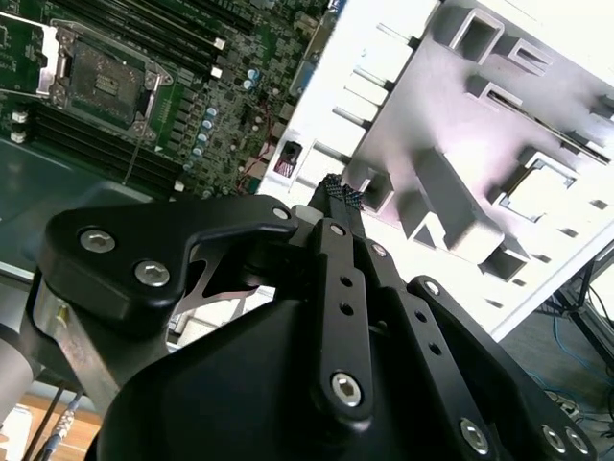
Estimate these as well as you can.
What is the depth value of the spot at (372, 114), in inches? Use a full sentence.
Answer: In camera coordinates, the spot at (372, 114) has a depth of 14.0in.
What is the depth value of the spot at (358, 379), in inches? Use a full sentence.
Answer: In camera coordinates, the spot at (358, 379) has a depth of 2.6in.
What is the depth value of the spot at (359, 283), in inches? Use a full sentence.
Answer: In camera coordinates, the spot at (359, 283) has a depth of 3.8in.
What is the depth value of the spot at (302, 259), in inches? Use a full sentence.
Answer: In camera coordinates, the spot at (302, 259) has a depth of 4.4in.
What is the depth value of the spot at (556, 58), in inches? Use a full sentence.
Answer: In camera coordinates, the spot at (556, 58) has a depth of 12.5in.
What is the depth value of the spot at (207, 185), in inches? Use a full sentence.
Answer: In camera coordinates, the spot at (207, 185) has a depth of 14.8in.
